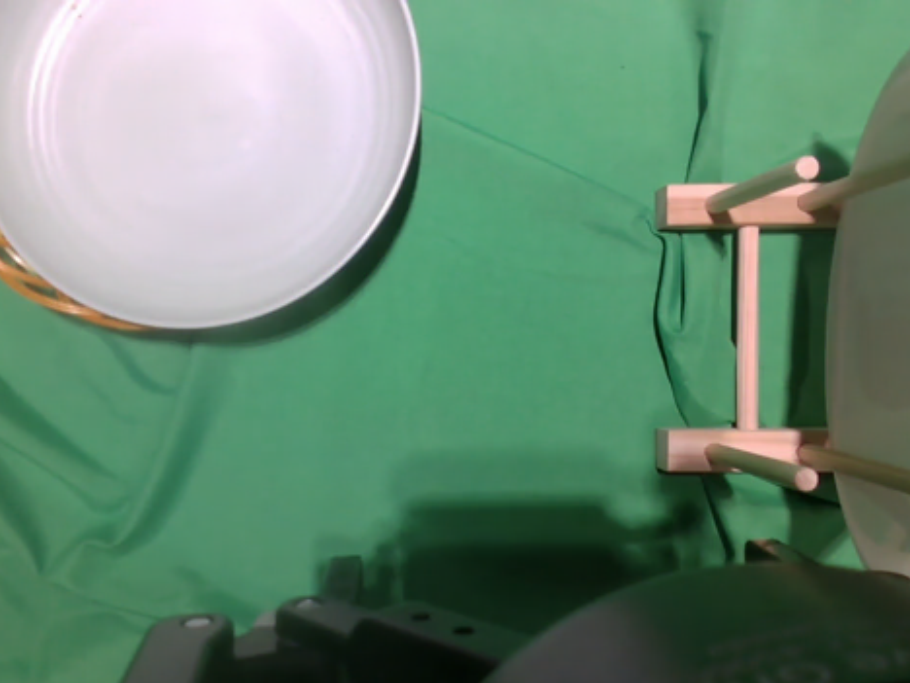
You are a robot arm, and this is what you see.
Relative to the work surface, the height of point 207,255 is 0.02 m.
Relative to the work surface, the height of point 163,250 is 0.02 m.
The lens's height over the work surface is 0.42 m.
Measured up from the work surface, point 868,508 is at 0.07 m.
